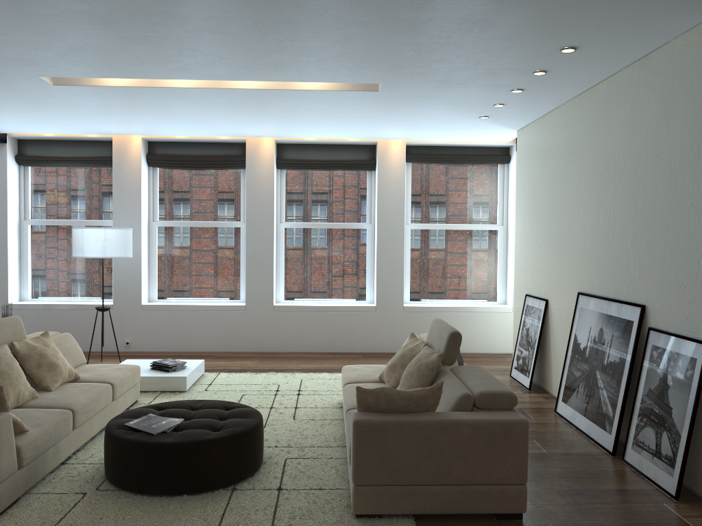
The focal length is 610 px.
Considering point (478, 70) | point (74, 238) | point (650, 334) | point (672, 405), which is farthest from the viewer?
point (74, 238)

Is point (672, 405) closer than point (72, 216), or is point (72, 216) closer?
point (672, 405)

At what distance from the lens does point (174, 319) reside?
853 cm

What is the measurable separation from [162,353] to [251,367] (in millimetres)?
1637

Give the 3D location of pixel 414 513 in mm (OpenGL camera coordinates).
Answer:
(357, -1412, -3426)

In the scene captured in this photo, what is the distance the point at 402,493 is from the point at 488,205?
6.25 meters

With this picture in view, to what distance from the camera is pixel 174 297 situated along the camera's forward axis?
8.86 meters

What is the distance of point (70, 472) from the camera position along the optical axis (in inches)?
160

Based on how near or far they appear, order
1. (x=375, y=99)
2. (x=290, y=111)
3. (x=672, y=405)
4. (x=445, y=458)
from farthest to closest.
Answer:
(x=290, y=111)
(x=375, y=99)
(x=672, y=405)
(x=445, y=458)

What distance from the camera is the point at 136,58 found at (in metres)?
4.74

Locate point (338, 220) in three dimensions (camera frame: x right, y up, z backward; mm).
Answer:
(-187, 620, -8946)

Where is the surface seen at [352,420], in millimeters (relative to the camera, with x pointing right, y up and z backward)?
(10, -892, -3447)

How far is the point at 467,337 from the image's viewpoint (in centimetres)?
870

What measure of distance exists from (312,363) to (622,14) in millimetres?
5481

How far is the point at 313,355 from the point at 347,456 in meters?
4.37

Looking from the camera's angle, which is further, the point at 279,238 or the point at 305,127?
the point at 279,238

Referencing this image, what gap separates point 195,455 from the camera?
12.2ft

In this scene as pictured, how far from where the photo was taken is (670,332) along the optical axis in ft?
13.7

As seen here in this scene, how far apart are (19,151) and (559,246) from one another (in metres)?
7.41

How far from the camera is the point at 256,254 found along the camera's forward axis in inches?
336

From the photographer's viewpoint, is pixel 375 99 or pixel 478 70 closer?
pixel 478 70

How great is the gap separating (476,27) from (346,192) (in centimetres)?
505

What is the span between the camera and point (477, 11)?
3.70 meters
